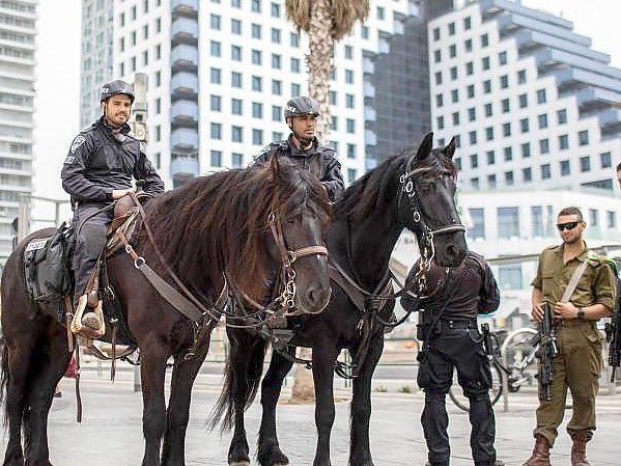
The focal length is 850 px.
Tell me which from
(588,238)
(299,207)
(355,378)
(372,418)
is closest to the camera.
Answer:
(299,207)

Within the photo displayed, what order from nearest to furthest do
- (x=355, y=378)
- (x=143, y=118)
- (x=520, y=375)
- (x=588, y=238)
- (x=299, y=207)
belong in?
(x=299, y=207)
(x=355, y=378)
(x=520, y=375)
(x=143, y=118)
(x=588, y=238)

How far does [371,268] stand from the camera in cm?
661

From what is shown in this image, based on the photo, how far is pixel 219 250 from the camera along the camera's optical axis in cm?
572

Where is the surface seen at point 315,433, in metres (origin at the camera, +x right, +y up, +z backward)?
(0.06, -2.34, -9.90)

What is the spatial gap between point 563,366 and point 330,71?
436 inches

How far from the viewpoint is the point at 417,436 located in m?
9.52

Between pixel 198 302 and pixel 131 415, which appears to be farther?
pixel 131 415

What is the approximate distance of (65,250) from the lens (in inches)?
248

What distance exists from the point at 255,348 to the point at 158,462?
2.38 meters

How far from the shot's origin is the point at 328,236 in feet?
22.4

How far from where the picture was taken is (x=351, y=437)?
6571 millimetres

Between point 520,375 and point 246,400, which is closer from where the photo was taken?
point 246,400

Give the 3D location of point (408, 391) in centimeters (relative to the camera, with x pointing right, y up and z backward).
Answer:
(199, -320, -1704)

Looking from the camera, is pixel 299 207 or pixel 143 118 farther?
pixel 143 118

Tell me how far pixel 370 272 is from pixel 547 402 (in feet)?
6.42

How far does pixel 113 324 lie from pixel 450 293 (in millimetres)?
2674

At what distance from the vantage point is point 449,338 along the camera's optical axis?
6.78m

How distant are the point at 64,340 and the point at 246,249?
94.4 inches

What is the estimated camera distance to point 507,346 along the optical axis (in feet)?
47.5

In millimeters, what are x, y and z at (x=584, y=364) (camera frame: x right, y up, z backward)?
(2282, -1098, -7027)

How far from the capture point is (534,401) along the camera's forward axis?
14.6 m

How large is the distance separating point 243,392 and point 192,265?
7.29 feet
